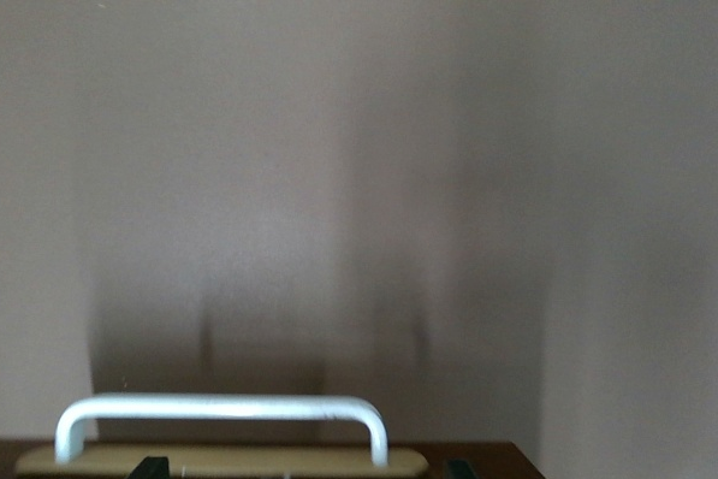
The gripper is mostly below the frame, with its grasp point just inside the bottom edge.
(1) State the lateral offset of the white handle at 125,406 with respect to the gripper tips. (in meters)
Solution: left by 0.105 meters
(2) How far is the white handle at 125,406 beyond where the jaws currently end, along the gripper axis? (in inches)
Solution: 3.5 inches
